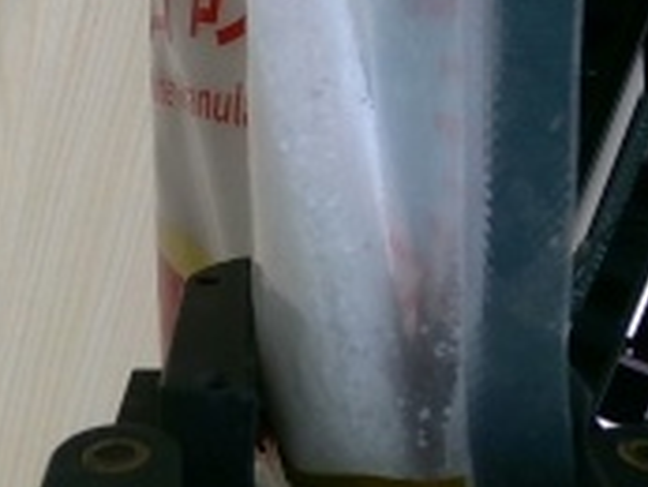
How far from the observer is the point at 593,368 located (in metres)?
1.63

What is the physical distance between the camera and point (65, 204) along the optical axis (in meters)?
0.36

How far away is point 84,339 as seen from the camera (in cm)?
41.0

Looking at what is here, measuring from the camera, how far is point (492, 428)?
0.07 m

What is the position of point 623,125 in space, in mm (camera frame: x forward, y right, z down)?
(1384, 491, -193)

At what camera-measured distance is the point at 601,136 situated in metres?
1.24

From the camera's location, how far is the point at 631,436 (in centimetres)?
7.4

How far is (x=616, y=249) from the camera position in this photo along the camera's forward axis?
5.275 feet

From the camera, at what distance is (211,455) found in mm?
73

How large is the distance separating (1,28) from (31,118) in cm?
4.0

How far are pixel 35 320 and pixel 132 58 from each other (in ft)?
0.42

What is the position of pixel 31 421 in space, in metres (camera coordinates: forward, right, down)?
(0.391, -0.145, 0.088)

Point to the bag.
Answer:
[353, 204]
